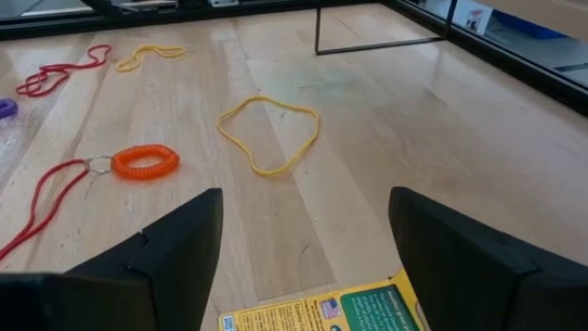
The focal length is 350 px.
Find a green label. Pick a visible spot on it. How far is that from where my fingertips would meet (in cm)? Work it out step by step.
Where the fingertips would meet: pixel (306, 203), depth: about 10.9 cm
Green label: pixel (376, 313), depth: about 18.7 cm
Ahead = object depth - fingertip depth = 18.7 - 10.9 = 7.8 cm
Right of the fingertips: about 4.5 cm
Down from the fingertips: about 7.2 cm
Distance = sqrt(ahead^2 + right^2 + down^2) = sqrt(7.8^2 + 4.5^2 + 7.2^2) = 11.5 cm
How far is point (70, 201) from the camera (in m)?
0.277
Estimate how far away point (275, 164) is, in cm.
30.7
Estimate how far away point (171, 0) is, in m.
0.683
